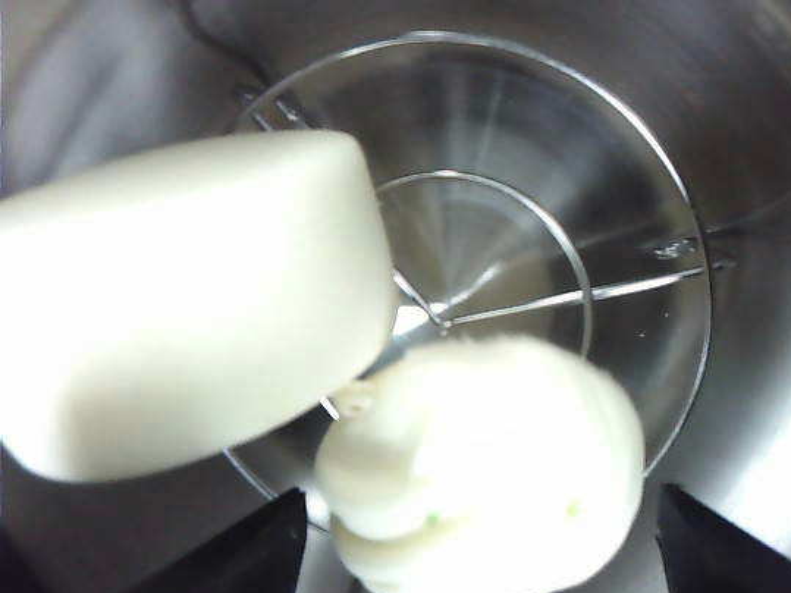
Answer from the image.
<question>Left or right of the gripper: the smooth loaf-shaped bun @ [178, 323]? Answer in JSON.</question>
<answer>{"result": "left"}</answer>
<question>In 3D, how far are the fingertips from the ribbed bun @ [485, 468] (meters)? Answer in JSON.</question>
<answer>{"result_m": 0.013}</answer>
